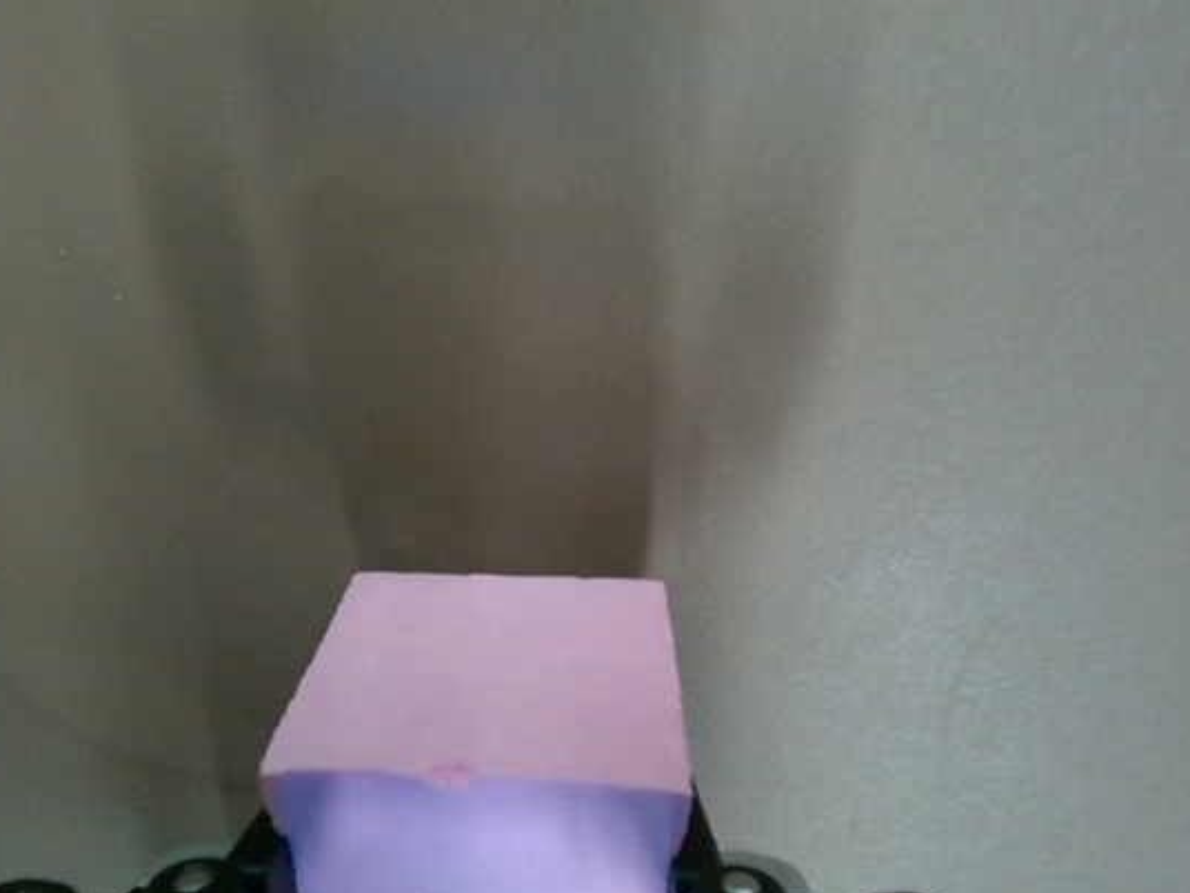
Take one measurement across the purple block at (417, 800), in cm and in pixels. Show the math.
Real size ≈ 6.1 cm
Edges: (265, 800), (689, 800)
Size in the image = 689 − 265 = 424 px
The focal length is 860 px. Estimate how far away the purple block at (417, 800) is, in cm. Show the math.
Distance from the camera = focal length × real size / size in the image = 860 × 6.1 / 424 = 12.4 cm
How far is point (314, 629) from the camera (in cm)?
22.3
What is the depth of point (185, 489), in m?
0.217
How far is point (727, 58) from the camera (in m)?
0.157
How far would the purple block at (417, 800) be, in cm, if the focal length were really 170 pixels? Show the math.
Distance from the camera = focal length × real size / size in the image = 170 × 6.1 / 424 = 2.4 cm
